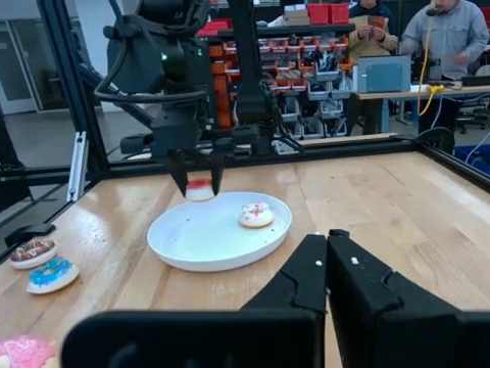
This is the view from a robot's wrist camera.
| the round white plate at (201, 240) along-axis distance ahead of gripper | 30.0 cm |
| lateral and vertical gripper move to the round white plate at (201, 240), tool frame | left by 13.6 cm, down by 17.5 cm |
